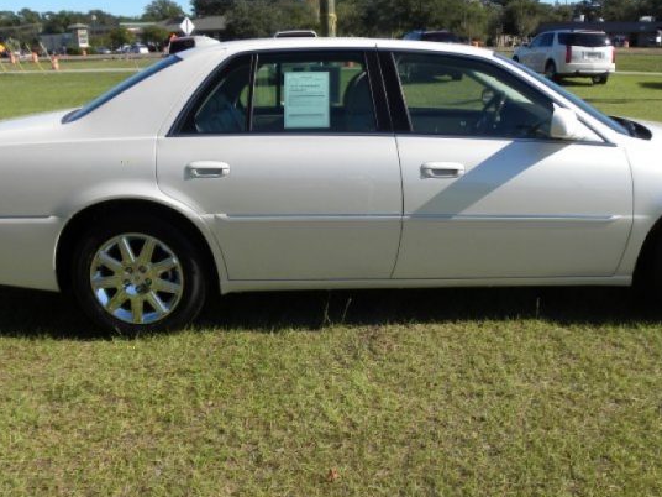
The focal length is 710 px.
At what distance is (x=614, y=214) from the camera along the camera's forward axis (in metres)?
3.82

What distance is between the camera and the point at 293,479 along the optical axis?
2.73 metres

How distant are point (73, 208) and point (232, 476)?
1.77 m

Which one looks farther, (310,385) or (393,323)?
(393,323)

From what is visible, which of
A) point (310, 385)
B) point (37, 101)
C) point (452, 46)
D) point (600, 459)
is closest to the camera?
point (600, 459)

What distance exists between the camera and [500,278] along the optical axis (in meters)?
3.97

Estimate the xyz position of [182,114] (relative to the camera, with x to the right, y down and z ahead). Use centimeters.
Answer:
(-78, -70, 382)

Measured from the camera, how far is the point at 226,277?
3.92 m

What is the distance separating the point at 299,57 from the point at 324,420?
6.61 feet

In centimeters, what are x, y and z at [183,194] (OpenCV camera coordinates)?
(-77, -28, 377)

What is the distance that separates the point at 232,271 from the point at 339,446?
1335mm

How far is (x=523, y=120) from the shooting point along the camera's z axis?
3.94 meters

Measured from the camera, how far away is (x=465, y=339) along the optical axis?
388 cm

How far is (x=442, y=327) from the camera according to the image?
4.04 m

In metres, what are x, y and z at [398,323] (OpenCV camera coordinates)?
(0.40, 0.44, 4.12)

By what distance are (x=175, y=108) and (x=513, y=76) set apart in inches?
72.6

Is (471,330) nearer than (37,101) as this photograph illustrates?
Yes

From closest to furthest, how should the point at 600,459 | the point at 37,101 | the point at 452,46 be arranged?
1. the point at 600,459
2. the point at 452,46
3. the point at 37,101

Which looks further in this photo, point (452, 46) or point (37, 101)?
point (37, 101)

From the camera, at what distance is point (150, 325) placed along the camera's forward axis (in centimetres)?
395

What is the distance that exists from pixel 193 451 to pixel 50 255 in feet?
4.99

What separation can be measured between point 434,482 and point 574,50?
2316cm

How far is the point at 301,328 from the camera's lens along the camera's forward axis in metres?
4.09
